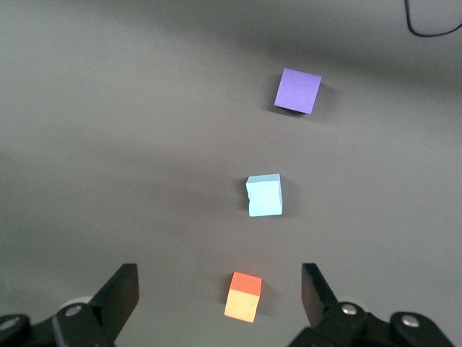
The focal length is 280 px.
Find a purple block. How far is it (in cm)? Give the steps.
Pixel: (299, 86)
Opposite edges: (292, 110), (302, 72)
Span in pixels = √((302 − 292)² + (110 − 72)²) = 39 px
True span ≈ 6.1 cm
Distance = focal length × true span / span in pixels = 280 × 6.1 / 39 = 43.8 cm
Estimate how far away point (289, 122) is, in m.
0.518
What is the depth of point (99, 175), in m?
0.600
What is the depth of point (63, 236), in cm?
64.8
